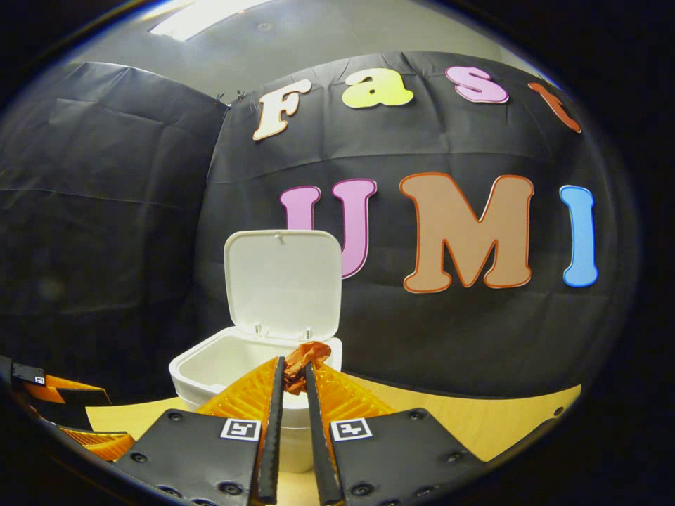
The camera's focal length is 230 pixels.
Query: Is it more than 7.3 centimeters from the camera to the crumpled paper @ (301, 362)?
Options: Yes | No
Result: Yes
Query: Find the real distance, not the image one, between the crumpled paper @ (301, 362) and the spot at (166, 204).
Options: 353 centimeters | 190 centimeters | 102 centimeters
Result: 102 centimeters
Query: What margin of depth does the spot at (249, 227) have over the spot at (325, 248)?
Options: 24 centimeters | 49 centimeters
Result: 49 centimeters
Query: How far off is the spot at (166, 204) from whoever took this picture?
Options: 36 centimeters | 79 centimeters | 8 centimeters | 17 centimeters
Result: 79 centimeters
